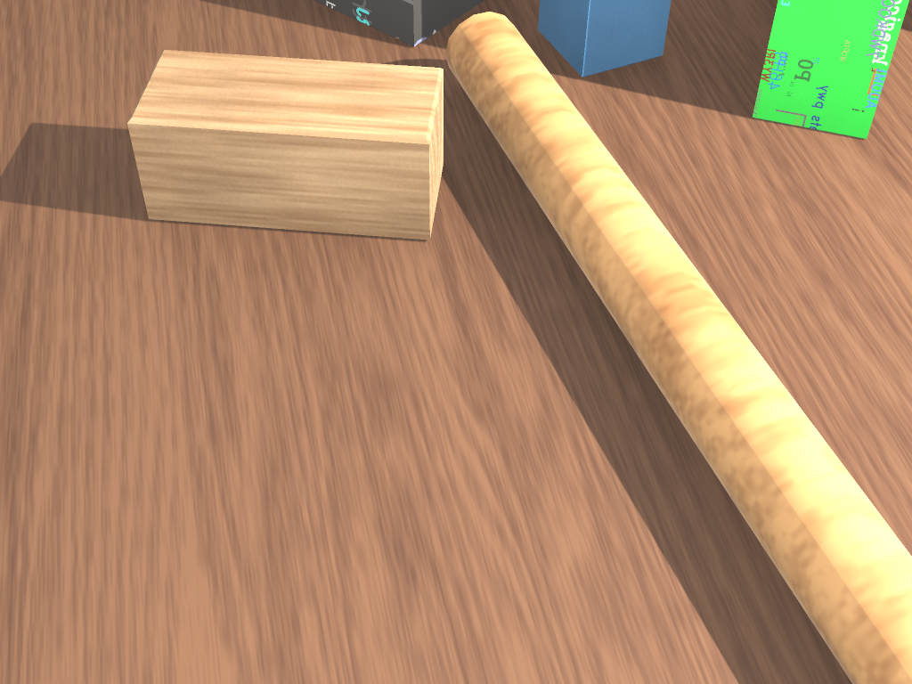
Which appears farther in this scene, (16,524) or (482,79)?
(482,79)

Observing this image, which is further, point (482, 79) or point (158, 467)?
point (482, 79)

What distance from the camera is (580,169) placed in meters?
0.340

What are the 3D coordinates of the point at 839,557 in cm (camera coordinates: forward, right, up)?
(25.4, 7.9, -4.4)

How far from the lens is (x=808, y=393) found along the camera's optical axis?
317 millimetres

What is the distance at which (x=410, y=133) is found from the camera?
1.090 feet

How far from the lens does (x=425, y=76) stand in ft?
1.151

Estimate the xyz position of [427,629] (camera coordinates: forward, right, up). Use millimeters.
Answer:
(268, -6, -62)

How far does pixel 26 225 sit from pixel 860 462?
0.787ft

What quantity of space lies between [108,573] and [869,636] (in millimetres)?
164

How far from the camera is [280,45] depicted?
16.76 inches

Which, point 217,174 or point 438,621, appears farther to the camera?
point 217,174

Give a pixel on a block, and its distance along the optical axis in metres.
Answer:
(290, 143), 0.335 metres

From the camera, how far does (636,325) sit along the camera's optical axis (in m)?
0.310

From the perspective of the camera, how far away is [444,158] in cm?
38.3

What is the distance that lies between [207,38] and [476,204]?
0.128 metres

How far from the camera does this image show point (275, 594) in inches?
10.79

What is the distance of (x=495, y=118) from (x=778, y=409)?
13.7 cm
